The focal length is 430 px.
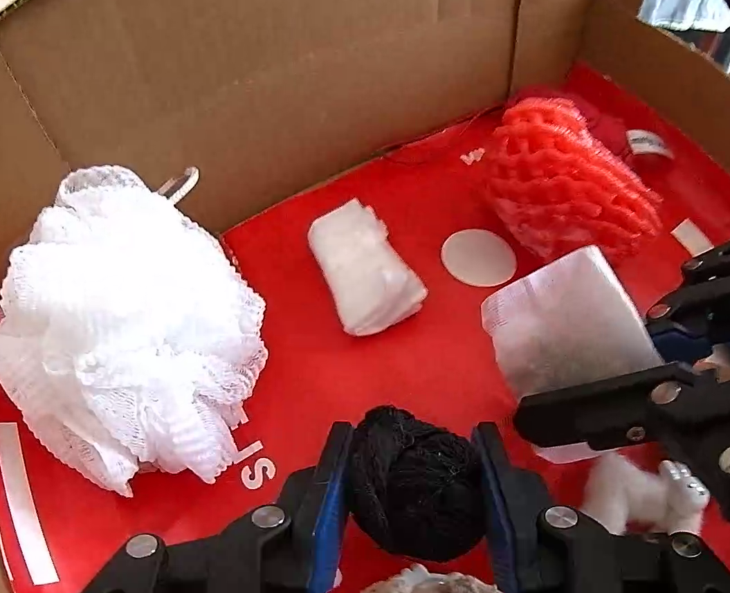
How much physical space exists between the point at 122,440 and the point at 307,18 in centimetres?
15.0

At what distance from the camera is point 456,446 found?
0.317 ft

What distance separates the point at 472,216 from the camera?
186 millimetres

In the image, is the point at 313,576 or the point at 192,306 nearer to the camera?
the point at 313,576

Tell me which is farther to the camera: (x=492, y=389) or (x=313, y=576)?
(x=492, y=389)

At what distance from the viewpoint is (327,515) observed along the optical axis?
0.257 ft

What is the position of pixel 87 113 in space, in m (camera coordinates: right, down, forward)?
(-0.095, -0.063, 0.113)

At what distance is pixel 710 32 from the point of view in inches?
38.91

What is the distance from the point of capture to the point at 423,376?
147 mm

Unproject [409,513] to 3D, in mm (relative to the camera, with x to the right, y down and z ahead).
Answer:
(9, 49, 88)

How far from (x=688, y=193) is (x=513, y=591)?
0.232 m

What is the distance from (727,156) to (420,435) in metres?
0.225

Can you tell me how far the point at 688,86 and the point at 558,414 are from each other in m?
0.203

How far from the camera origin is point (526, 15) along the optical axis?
17.6 cm

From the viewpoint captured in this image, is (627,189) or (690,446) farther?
(627,189)

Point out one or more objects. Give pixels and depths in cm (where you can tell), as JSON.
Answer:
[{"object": "black yarn ball", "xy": [415, 491], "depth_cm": 8.9}, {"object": "cardboard box", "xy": [276, 24], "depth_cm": 12.9}, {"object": "white mesh puff", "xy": [124, 328]}]

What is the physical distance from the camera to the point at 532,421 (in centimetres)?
11.1

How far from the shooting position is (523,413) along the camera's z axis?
0.112m
